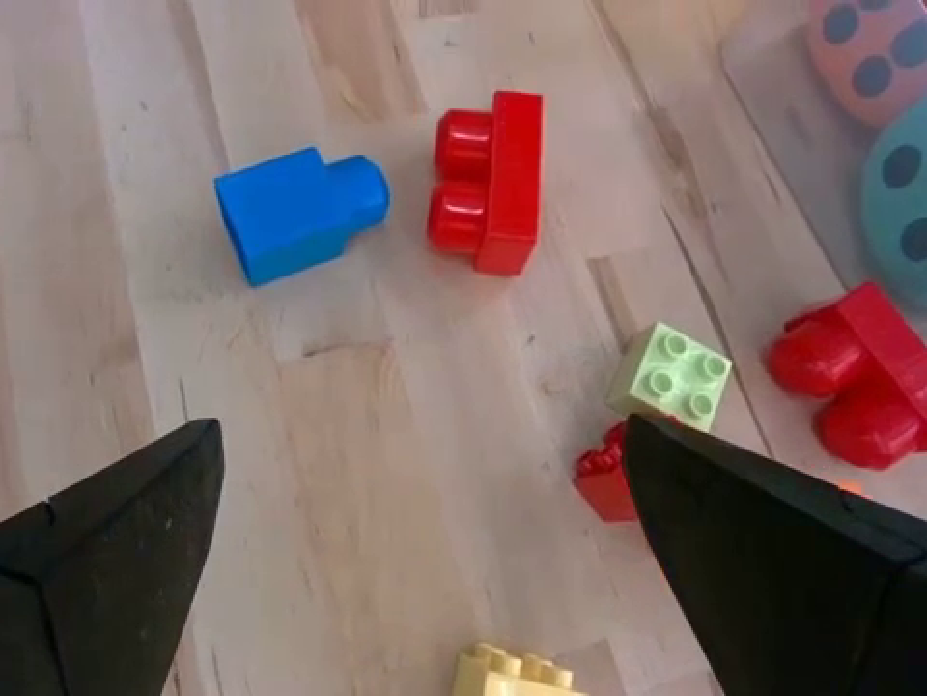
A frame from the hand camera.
<question>If you listed the objects in the order a Hebrew reader scans a line, which comes last, the red block at x=487, y=151 or the lime green block at x=673, y=377?
A) the lime green block
B) the red block</question>
<answer>B) the red block</answer>
<question>After rotating the picture a whole turn, is the yellow block at x=491, y=669 on the right or left of the blue block at x=298, y=203?
A) right
B) left</question>
<answer>A) right</answer>
<question>From the camera's view, the blue block at x=298, y=203 is not on which side of the yellow block at x=491, y=669: right or left?
A) left
B) right</question>
<answer>B) right</answer>
<question>Is the strip of image to the left of the lime green block at x=673, y=377 narrower than the strip to its right?
A) yes
B) no</question>
<answer>B) no</answer>
